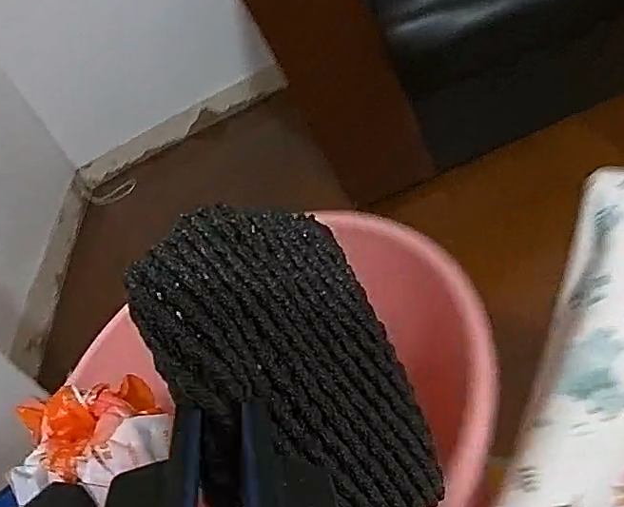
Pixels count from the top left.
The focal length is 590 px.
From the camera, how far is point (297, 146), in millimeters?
approximately 1486 mm

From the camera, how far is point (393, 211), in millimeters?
approximately 1146 mm

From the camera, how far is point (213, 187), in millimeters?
approximately 1515 mm

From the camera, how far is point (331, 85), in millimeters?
approximately 981 mm

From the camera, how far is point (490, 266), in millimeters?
approximately 952 mm

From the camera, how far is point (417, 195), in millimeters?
approximately 1147 mm

